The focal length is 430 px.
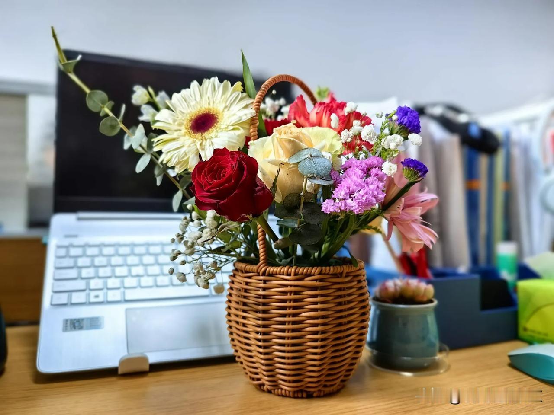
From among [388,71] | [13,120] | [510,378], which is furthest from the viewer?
[388,71]

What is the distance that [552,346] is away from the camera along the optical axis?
1.68ft

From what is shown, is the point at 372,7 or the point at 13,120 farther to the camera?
the point at 372,7

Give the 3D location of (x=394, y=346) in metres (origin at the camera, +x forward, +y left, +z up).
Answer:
(0.53, -0.14, -0.17)

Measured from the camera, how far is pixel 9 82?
972 millimetres

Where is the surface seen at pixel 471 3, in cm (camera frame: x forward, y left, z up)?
(159, -72, 76)

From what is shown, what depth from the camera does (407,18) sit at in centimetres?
148

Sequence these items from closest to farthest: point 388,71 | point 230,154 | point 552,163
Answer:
point 230,154
point 552,163
point 388,71

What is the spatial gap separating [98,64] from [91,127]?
10cm

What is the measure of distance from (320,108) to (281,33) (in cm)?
94

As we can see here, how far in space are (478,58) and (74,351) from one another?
1650 millimetres

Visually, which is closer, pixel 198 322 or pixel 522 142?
pixel 198 322

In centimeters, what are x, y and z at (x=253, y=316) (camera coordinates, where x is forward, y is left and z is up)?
(43, 2, -11)

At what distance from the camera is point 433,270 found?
73 cm

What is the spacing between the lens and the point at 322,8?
52.8 inches

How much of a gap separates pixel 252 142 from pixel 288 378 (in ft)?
0.77

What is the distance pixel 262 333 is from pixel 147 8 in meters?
0.99

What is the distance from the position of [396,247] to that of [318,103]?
1.85 feet

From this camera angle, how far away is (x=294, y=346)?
0.41 m

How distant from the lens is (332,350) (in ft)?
1.39

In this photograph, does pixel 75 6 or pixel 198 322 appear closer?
pixel 198 322

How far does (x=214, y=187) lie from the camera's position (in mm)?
357

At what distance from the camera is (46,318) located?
514 mm
